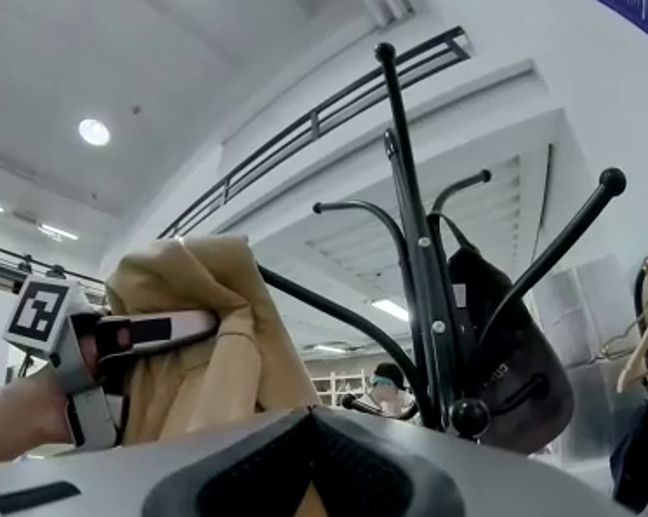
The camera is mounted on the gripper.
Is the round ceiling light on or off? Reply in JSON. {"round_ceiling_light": "on"}
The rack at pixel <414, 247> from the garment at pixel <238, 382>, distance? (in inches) 8.6
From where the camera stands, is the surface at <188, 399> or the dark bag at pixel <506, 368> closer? surface at <188, 399>
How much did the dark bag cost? Can't tell from the photo
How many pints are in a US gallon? Eight pints
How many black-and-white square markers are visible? Just one
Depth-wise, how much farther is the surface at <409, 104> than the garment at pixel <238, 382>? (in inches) 42.7
